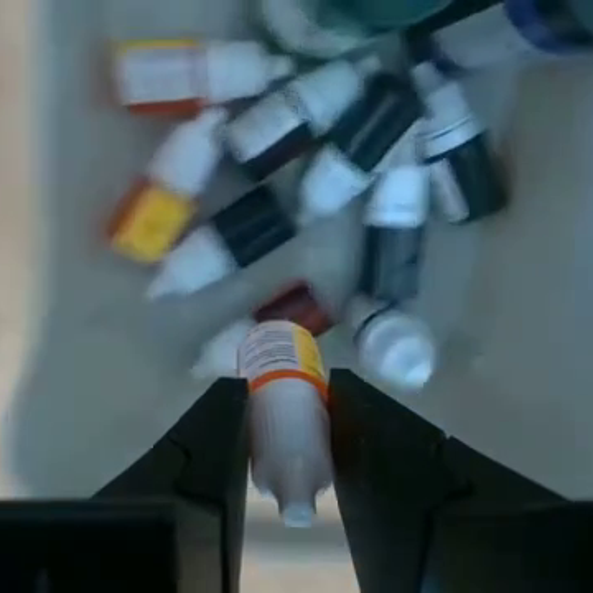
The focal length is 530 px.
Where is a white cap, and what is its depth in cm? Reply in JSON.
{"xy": [186, 158], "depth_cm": 15.2}
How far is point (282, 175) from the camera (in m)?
0.161
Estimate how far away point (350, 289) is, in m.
0.182
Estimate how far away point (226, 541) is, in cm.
6.4
